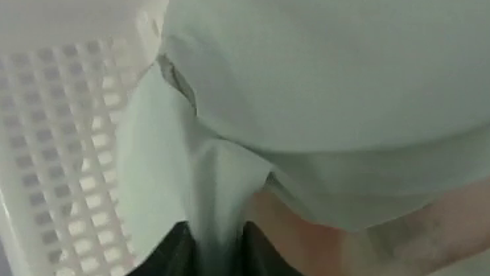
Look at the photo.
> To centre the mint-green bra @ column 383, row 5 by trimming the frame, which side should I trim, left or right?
Left
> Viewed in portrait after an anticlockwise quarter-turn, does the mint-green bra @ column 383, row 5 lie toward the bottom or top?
Top
